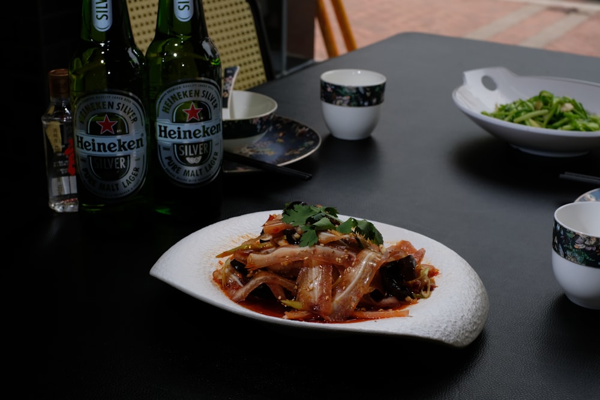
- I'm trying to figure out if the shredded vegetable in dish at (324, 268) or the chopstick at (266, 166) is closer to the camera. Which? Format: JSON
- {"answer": "shredded vegetable in dish"}
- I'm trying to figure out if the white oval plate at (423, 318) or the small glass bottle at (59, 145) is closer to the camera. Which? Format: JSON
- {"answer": "white oval plate"}
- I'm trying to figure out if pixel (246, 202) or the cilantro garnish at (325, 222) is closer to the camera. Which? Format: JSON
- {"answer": "cilantro garnish at (325, 222)"}
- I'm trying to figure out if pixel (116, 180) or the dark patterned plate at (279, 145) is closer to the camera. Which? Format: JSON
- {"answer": "pixel (116, 180)"}
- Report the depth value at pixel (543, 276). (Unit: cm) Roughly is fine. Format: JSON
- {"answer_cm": 92}
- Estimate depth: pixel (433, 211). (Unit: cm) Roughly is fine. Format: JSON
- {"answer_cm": 103}
